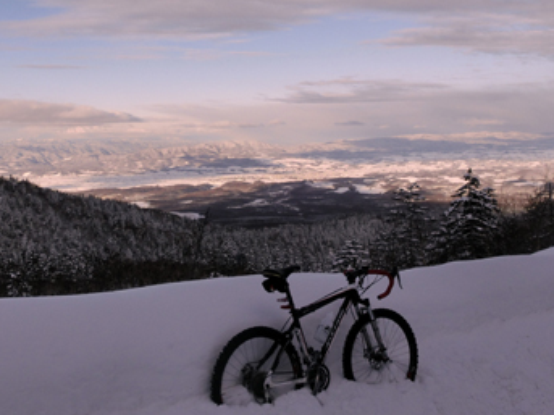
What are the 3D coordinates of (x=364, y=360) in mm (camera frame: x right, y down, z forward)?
(913, 1580, 5605)

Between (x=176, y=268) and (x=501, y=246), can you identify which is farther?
(x=176, y=268)

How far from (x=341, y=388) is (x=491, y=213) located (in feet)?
93.5

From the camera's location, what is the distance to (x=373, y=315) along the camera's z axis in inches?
225

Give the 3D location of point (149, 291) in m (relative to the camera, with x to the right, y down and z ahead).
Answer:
(-1.17, 0.76, 5.00)

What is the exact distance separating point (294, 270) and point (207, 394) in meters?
1.56

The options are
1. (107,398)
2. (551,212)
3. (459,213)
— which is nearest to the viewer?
(107,398)

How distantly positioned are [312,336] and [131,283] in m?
58.5

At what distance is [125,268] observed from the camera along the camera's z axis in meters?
70.5

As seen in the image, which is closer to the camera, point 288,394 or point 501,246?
point 288,394

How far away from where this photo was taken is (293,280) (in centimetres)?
586

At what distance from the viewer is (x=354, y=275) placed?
18.5 ft

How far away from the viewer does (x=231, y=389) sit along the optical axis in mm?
4745

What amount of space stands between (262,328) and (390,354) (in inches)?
65.4

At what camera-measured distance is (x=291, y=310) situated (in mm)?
5102

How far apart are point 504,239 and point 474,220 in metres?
7.01

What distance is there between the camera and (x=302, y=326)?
5.41 m

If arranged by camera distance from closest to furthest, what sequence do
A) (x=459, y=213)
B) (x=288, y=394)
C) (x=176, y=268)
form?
(x=288, y=394) → (x=459, y=213) → (x=176, y=268)

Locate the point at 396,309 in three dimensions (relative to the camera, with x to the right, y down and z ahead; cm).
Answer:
(141, 118, 623)

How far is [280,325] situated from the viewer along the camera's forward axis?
5.28 meters

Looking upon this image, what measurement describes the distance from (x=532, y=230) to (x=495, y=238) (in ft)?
27.0

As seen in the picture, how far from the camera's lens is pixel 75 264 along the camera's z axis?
57.0m
